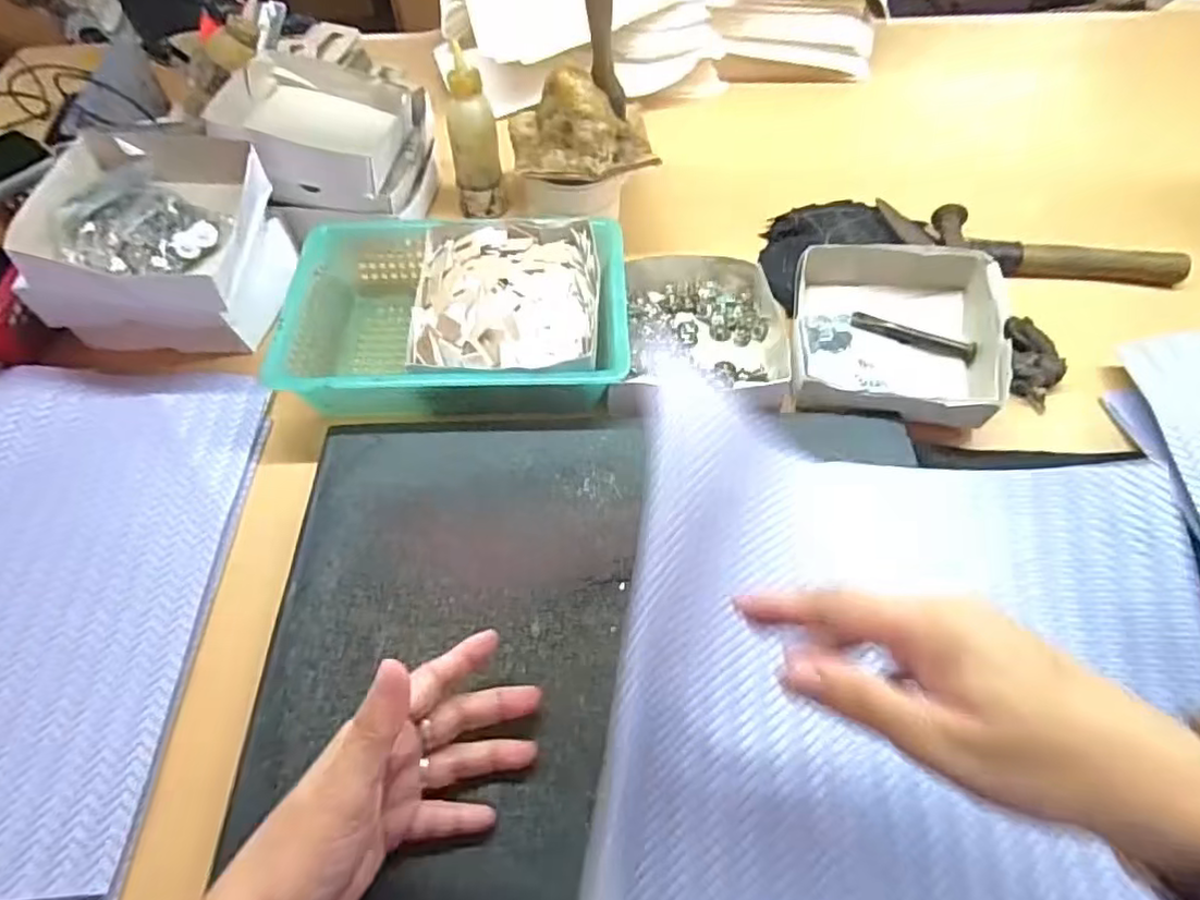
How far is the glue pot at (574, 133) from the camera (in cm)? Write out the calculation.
Edges: (514, 159), (660, 159)
Real size ~ 12.6 cm
Size in the image = 660 - 514 = 146 px
Focal length ~ 680 px
Distance from the camera = focal length * real size / size in the image = 680 * 12.6 / 146 = 58.7 cm
